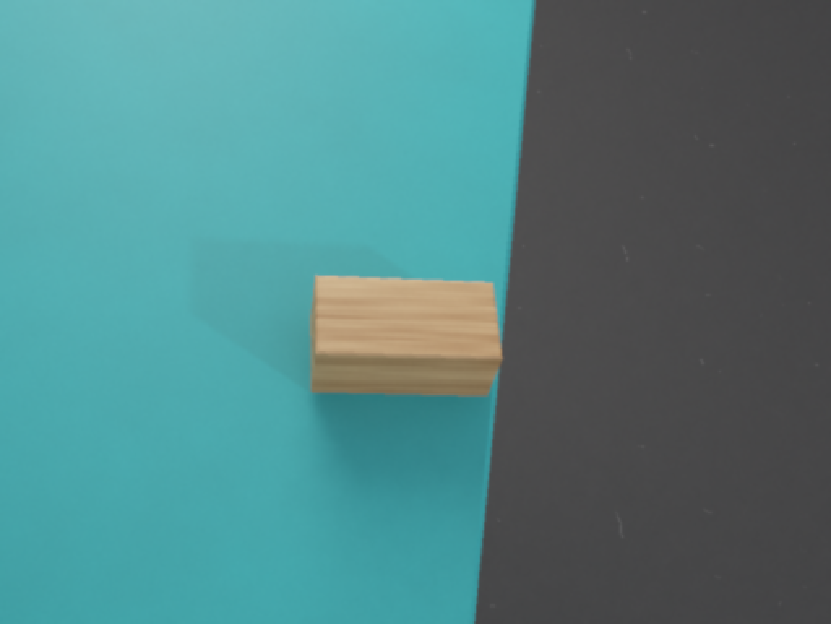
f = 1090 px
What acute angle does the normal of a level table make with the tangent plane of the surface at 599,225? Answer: 90°
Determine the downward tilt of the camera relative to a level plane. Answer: 55°
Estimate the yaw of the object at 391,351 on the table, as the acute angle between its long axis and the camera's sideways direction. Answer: 3°
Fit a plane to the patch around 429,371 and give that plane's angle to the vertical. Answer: 0°
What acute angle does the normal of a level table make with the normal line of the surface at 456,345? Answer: 0°
